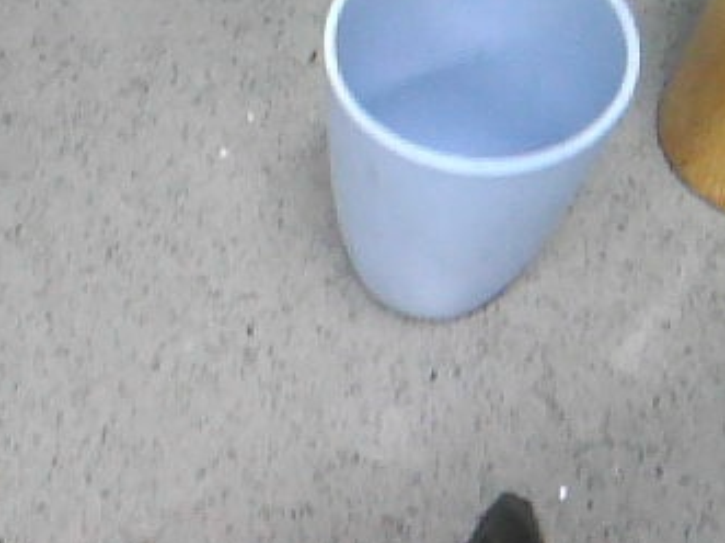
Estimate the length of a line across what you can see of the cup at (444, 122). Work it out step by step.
Actual size ≈ 6.9 cm
Edge pixels: (329, 122), (614, 122)
Size in the image = 614 - 329 = 285 px
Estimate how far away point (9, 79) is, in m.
0.40
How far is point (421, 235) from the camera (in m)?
0.29
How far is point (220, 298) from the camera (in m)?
0.36
